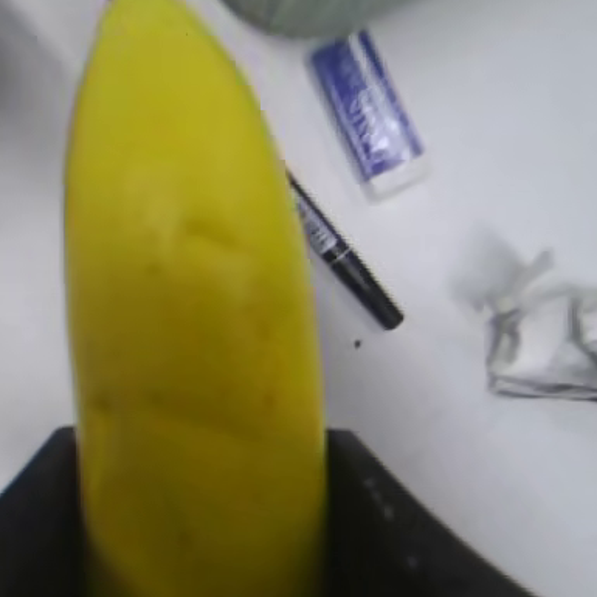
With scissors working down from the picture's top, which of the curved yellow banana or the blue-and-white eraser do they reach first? The blue-and-white eraser.
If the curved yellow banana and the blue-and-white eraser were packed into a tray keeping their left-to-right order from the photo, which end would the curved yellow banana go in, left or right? Left.
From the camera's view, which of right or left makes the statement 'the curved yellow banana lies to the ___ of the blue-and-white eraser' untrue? Right.
